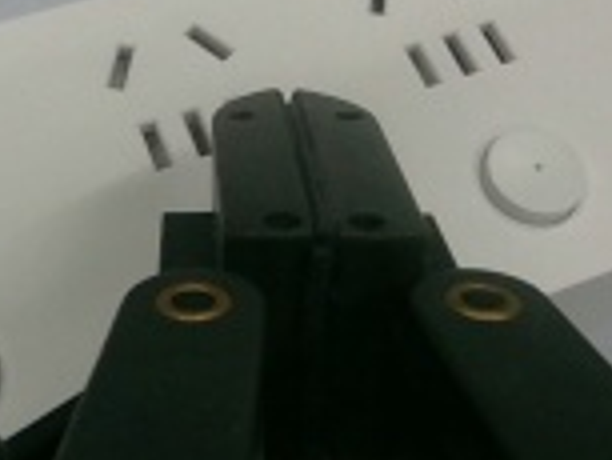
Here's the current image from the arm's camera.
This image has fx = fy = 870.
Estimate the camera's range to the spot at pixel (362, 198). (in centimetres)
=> 8.6 cm
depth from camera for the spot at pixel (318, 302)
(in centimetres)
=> 8.2 cm
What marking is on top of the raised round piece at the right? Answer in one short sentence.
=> It has a small dark dot near its middle.
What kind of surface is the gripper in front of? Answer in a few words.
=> A white panel with slots
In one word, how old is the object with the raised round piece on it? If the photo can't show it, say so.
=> Unknown
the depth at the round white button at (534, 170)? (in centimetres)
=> 12.5 cm
